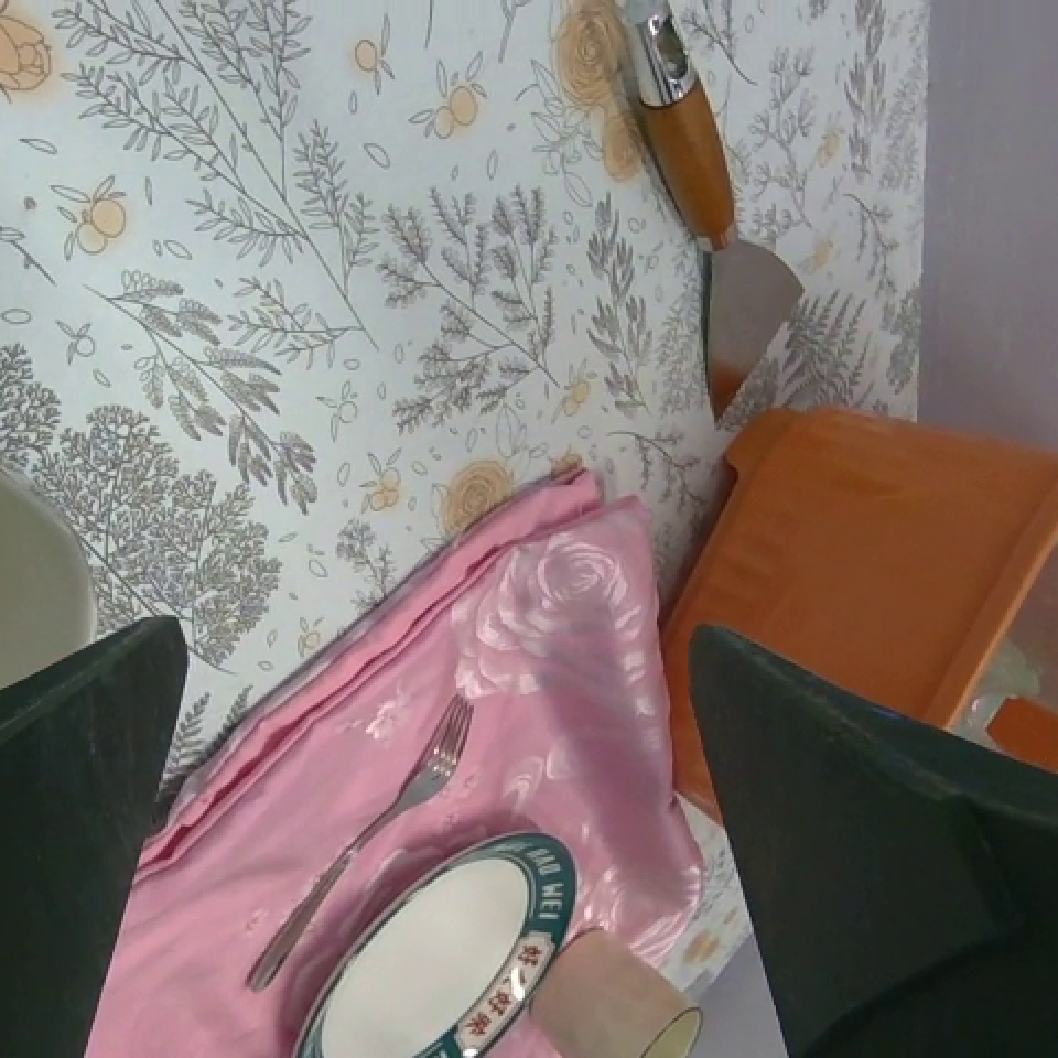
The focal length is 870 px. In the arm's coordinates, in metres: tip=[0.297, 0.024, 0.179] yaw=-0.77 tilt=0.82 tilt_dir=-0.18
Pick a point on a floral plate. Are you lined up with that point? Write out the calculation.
Floral plate: pixel (446, 968)
Where the gripper would land, going straight down: (84, 417)
Gap right in the image ≈ 0.141 m
Gap up in the image ≈ -0.364 m
Image right, in the arm's axes = (cos(yaw), sin(yaw)) = (cos(-0.77), sin(-0.77)) = (0.718, -0.696)
Image up, in the arm's axes = (-sin(yaw), cos(yaw)) = (0.696, 0.718)
Move = gap right × image right + gap up × image up = 0.141 × (0.718, -0.696) + (-0.364) × (0.696, 0.718) = (-0.152, -0.359) m
Goal = tip + move = (0.297, 0.024) + (-0.152, -0.359) = (0.145, -0.335) m
Length of the move = √((-0.152)² + (-0.359)²) = 0.390 m
Lined up (within 0.02 m)? 0.390 ≥ 0.02, so no
